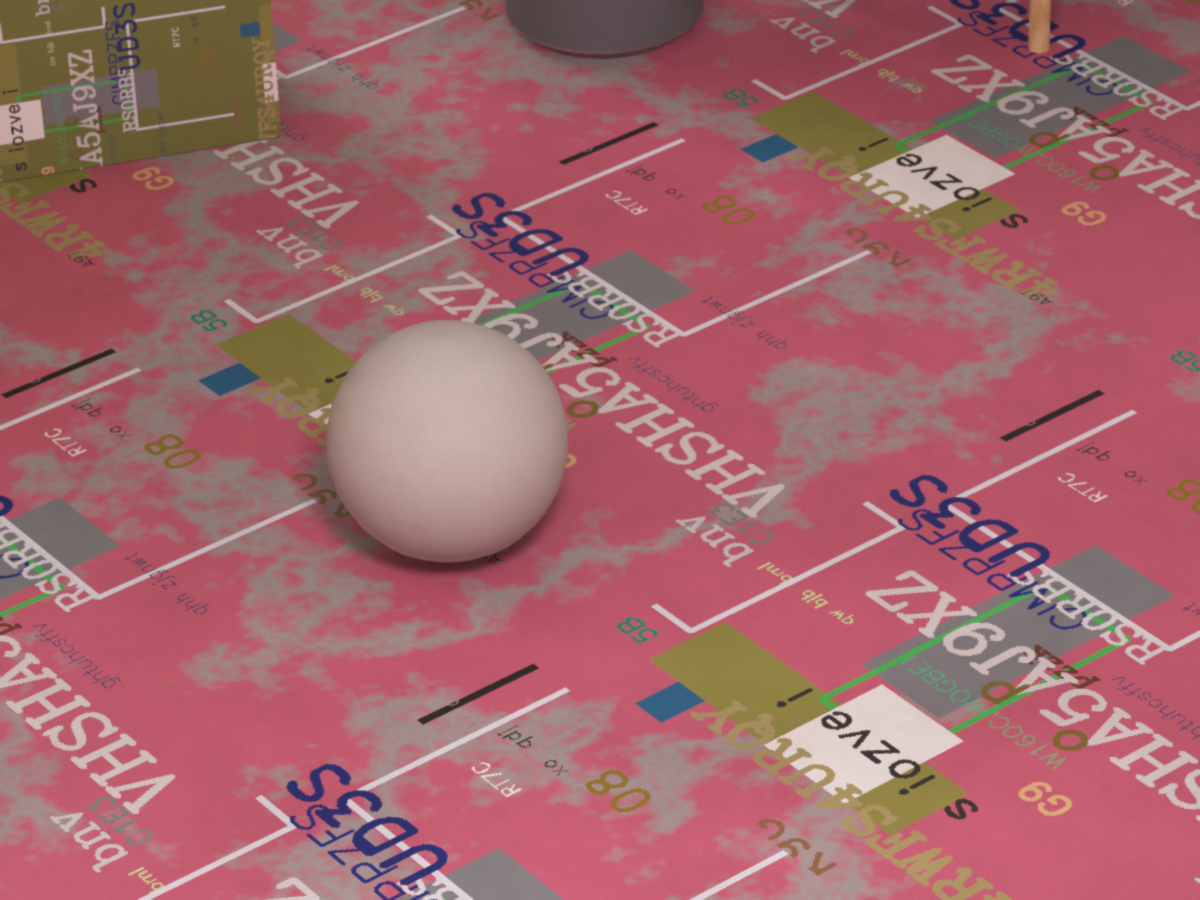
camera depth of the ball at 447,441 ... 124 cm
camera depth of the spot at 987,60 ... 151 cm
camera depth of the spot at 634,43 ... 151 cm
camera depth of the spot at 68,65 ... 145 cm
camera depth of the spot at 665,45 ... 153 cm
